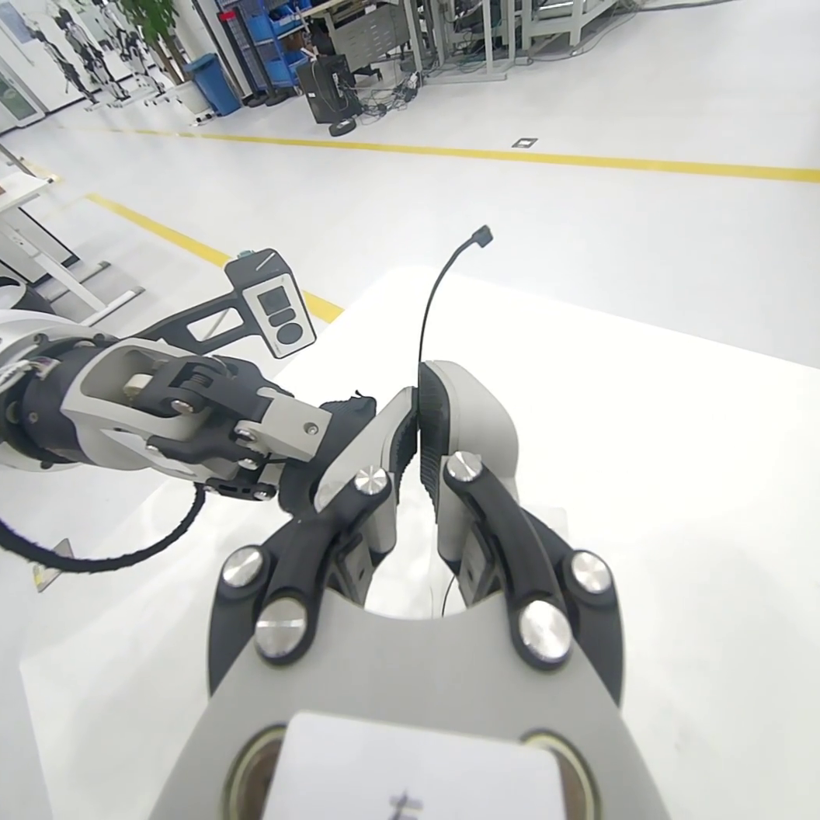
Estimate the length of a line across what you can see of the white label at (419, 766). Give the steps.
Actual span ~ 3.5 cm
Endpoints: (277, 766), (556, 766)
Span in pixels = 556 - 277 = 279 px
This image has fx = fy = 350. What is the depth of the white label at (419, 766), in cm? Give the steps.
Distance = focal length * actual span / span in pixels = 350 * 3.5 / 279 = 4.4 cm
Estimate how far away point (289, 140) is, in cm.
339.2
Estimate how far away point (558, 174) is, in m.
1.885
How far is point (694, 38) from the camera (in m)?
2.431
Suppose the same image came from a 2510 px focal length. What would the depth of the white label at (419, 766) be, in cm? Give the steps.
Distance = focal length * actual span / span in pixels = 2510 * 3.5 / 279 = 31.5 cm
